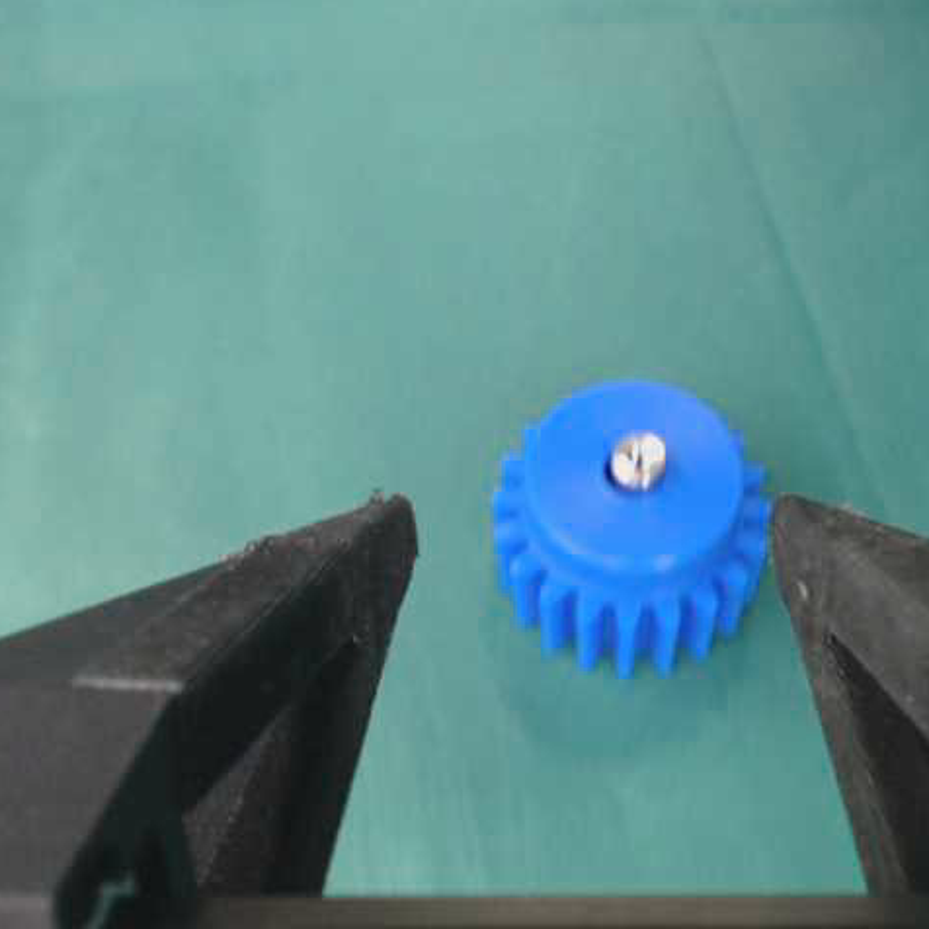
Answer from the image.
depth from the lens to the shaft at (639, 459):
275 millimetres
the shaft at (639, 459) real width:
12 millimetres
